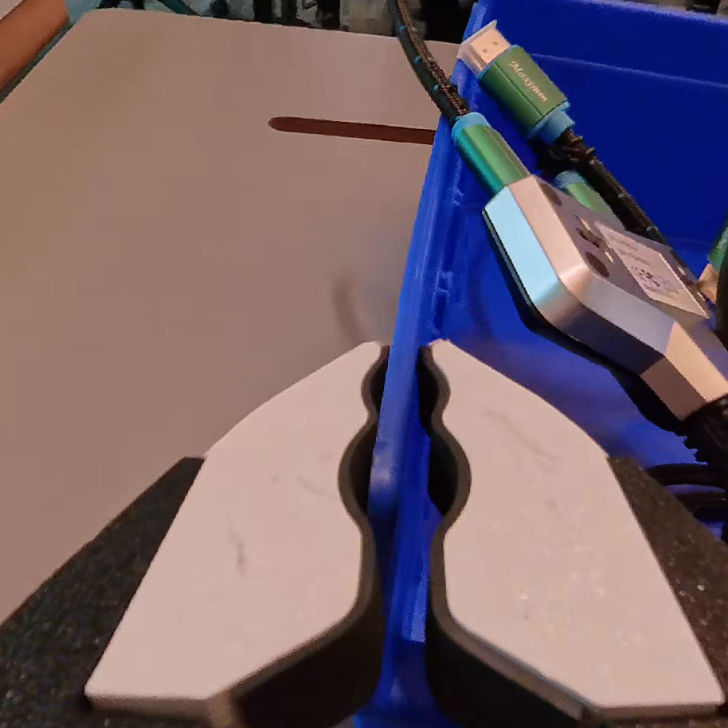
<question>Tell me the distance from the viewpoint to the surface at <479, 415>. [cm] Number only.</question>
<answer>10.2</answer>
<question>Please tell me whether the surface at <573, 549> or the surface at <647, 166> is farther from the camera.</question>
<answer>surface at <647, 166></answer>
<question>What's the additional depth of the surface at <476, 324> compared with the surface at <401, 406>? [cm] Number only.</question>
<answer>15.8</answer>
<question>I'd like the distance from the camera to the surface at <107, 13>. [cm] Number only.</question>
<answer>51.8</answer>
